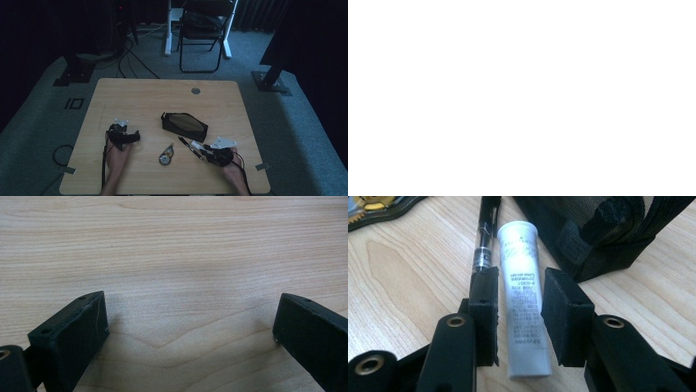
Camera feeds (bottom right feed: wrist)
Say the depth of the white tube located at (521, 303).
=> 9.9 cm
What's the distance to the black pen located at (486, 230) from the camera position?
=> 15.7 cm
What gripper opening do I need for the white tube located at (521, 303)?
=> 1.6 cm
